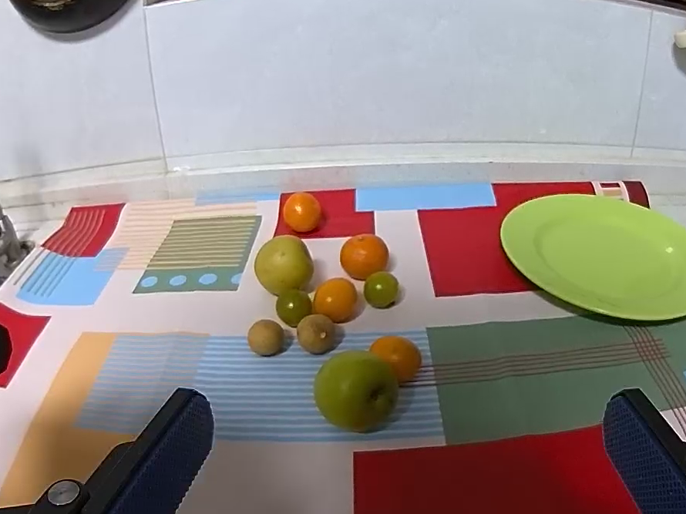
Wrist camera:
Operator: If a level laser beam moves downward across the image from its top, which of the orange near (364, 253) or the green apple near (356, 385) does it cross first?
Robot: The orange.
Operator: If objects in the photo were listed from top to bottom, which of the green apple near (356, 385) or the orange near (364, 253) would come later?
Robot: The green apple.
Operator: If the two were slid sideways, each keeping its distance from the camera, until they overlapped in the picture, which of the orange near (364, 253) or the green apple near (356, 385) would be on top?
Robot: The green apple.
